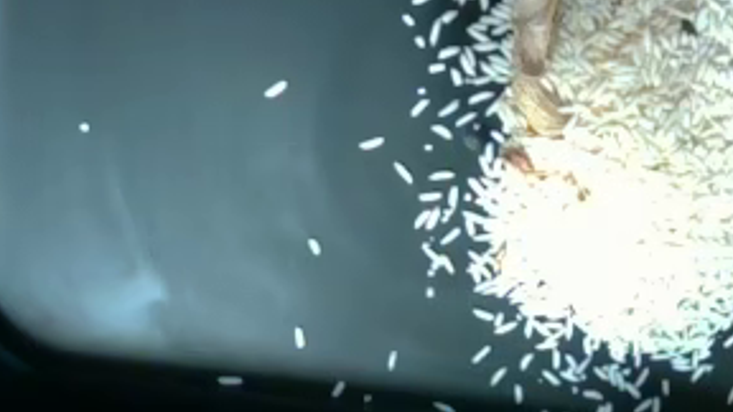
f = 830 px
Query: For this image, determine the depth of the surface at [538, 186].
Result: 0.223 m.
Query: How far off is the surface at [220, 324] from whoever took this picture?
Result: 0.241 m.
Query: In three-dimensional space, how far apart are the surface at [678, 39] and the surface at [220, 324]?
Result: 0.148 m.
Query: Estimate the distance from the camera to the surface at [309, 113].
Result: 0.227 m.
